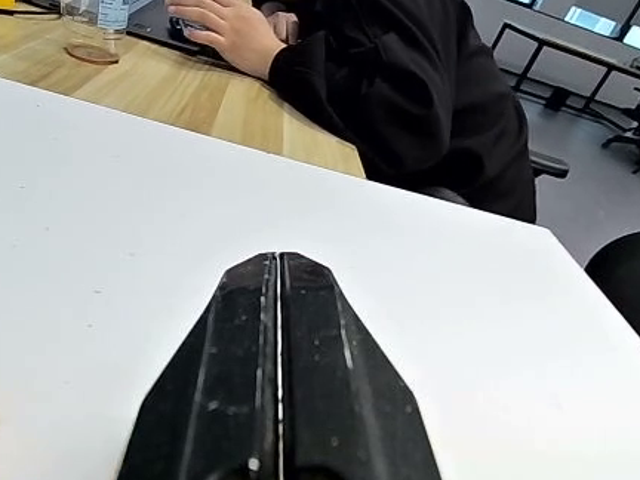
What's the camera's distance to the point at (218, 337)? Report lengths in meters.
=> 0.07
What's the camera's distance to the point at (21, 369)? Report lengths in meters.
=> 0.18
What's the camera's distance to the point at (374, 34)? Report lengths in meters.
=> 0.63
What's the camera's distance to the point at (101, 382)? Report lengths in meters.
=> 0.19
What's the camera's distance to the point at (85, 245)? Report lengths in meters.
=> 0.26
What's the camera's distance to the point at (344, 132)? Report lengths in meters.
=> 0.63
